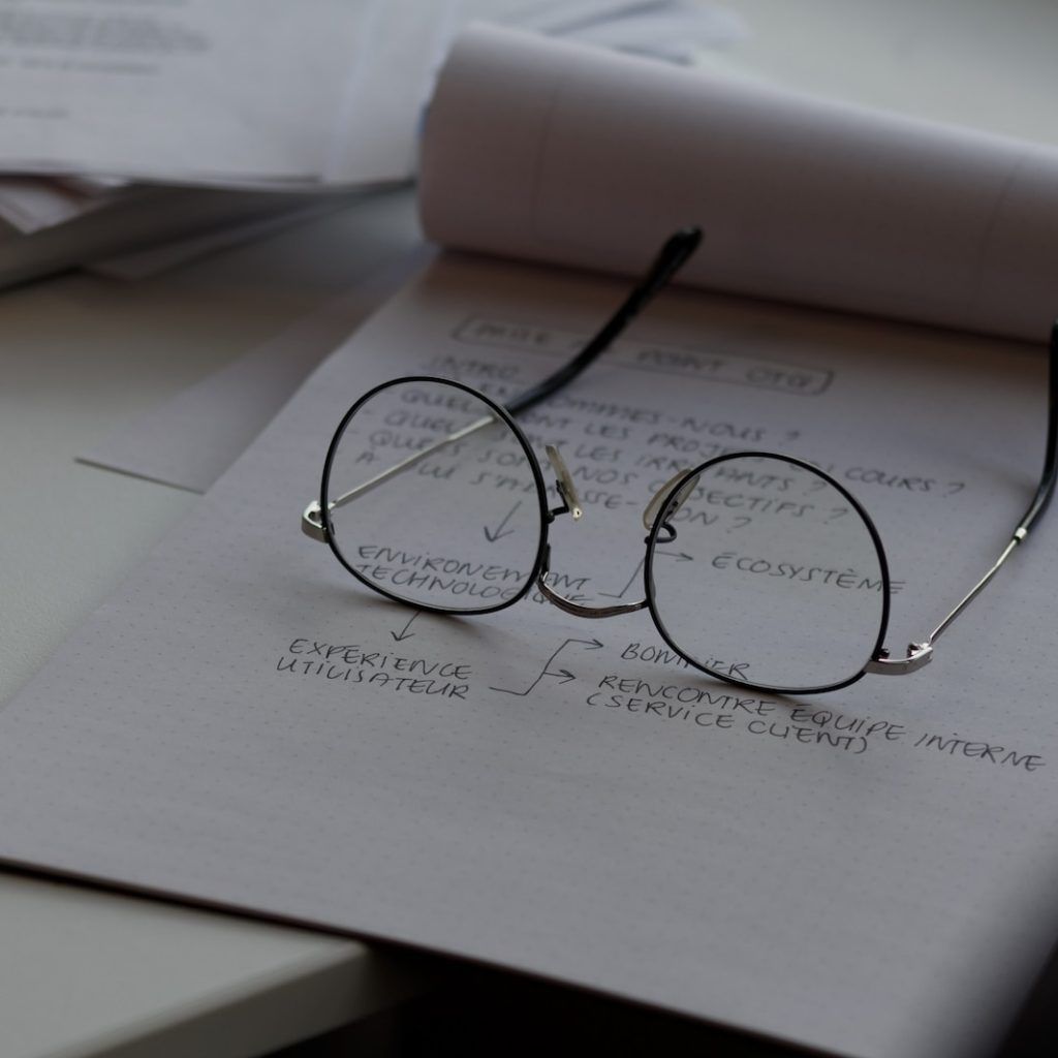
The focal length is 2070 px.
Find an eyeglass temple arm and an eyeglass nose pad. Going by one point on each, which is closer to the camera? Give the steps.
Eyeglass temple arm: at (553, 383), depth ≈ 44.7 cm
Eyeglass nose pad: at (564, 481), depth ≈ 39.3 cm
Compare the depths: 39.3 < 44.7
Closer to the camera: eyeglass nose pad
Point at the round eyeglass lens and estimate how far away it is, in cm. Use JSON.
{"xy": [768, 576], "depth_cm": 39.0}
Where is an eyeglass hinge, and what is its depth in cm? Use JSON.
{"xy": [900, 663], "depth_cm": 36.4}
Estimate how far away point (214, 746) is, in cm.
34.7
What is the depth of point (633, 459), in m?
0.424
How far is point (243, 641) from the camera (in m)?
0.369
